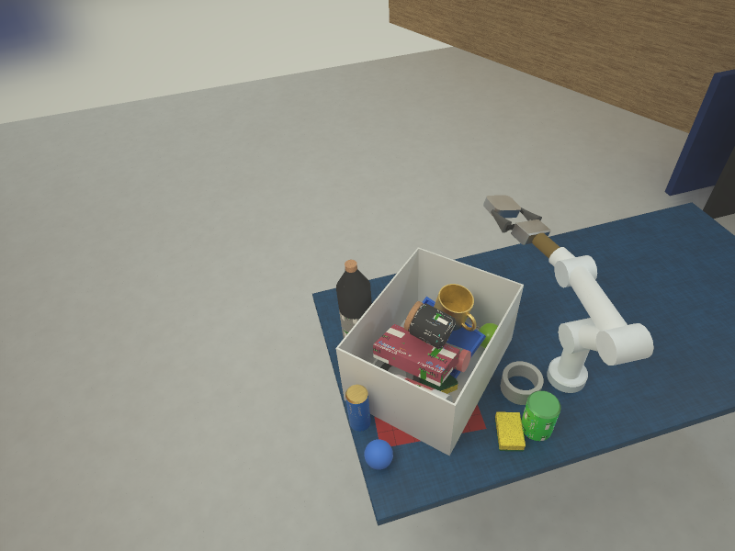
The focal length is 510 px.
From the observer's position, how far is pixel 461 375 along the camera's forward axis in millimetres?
1358

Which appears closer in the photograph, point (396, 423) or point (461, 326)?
point (396, 423)

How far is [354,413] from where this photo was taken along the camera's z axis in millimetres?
1201

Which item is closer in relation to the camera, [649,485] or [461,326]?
[461,326]

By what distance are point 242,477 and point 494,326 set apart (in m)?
1.355

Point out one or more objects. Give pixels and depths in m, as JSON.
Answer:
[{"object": "ball", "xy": [378, 454], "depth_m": 1.150}, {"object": "jar", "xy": [429, 324], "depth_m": 1.198}, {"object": "box", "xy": [415, 355], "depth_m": 1.224}, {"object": "mug", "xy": [457, 303], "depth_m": 1.369}]

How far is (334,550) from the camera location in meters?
1.915

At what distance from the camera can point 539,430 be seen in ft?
3.865

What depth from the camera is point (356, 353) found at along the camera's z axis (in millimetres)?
1275

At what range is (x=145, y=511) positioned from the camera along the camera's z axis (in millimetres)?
2061

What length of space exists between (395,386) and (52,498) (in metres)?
1.822

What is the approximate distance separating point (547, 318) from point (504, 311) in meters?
0.189

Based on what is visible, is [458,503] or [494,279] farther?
[458,503]

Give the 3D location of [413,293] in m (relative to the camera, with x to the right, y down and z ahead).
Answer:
(0.136, 0.053, 1.496)

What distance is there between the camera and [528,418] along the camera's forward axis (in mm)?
1179

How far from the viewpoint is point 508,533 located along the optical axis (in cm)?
192.3

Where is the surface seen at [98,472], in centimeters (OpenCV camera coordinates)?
(-115.4, 84.6, 219.1)

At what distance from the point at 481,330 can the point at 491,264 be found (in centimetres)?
34.6
